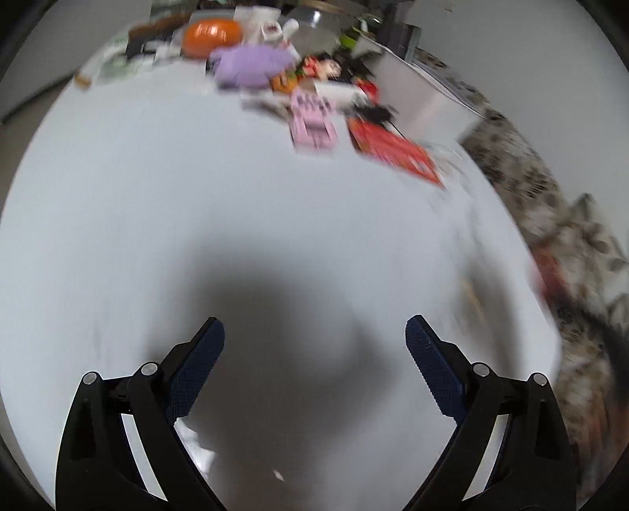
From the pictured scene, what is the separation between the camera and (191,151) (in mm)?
176

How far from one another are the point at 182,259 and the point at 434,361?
14.7 cm

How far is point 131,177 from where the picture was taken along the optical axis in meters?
0.144

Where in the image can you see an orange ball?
(212, 31)

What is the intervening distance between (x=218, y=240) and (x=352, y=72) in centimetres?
36.2

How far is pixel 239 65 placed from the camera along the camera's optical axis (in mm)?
227

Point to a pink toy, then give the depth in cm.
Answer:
(312, 122), 24.3 cm

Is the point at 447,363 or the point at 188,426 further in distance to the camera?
the point at 188,426

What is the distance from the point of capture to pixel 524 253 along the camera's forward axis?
1.175 ft

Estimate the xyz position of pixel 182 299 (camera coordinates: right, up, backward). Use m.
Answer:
(-0.079, -0.026, -0.125)

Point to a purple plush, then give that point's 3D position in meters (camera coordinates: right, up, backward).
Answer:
[251, 65], at (-0.083, 0.243, -0.230)

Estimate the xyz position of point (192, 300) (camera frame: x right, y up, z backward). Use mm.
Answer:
(-73, -27, -128)

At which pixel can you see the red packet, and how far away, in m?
[393, 151], 0.285 m

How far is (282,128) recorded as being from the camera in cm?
23.2

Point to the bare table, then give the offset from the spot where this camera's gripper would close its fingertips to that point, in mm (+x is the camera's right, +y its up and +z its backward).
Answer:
(157,216), offset (-111, 62, -10)

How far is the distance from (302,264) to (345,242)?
0.140 feet

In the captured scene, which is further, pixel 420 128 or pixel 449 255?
pixel 420 128

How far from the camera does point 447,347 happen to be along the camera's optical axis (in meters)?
0.079

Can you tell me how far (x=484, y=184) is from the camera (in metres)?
0.405

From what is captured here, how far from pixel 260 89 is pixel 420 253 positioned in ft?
0.926

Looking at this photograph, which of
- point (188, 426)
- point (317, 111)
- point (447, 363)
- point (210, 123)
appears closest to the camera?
point (447, 363)

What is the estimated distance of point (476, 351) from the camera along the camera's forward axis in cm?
18.9
